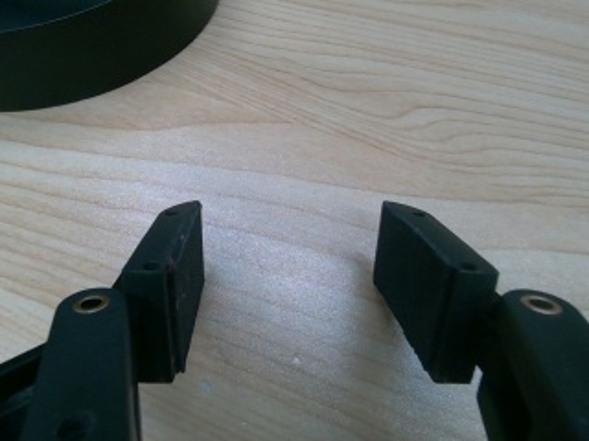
Need depth of the spot at [521, 186] from the camera.
(1) 32.0 cm
(2) 20.5 cm
(3) 13.2 cm
=> (3) 13.2 cm
need distance the spot at [578, 316] to the spot at [2, 236]
(1) 25.8 cm
(2) 7.0 cm
(3) 13.5 cm
(4) 3.7 cm
=> (3) 13.5 cm
Let me know the depth of the spot at [510, 215].
(1) 31.2 cm
(2) 12.6 cm
(3) 19.9 cm
=> (2) 12.6 cm
Distance from camera: which is greater, the spot at [173, 68] or the spot at [2, 236]?
(1) the spot at [173, 68]
(2) the spot at [2, 236]
=> (1) the spot at [173, 68]
Is the spot at [39, 169] in front of the spot at [578, 316], as seen from the camera?
(1) No
(2) Yes
=> (1) No
Length of the straight line joining the spot at [39, 169] and the spot at [510, 215]?
(1) 14.6 cm
(2) 30.0 cm
(3) 7.2 cm
(4) 61.3 cm
=> (1) 14.6 cm
Give me the range from the camera to the spot at [485, 129].
(1) 40.1 cm
(2) 14.3 cm
(3) 23.9 cm
=> (2) 14.3 cm
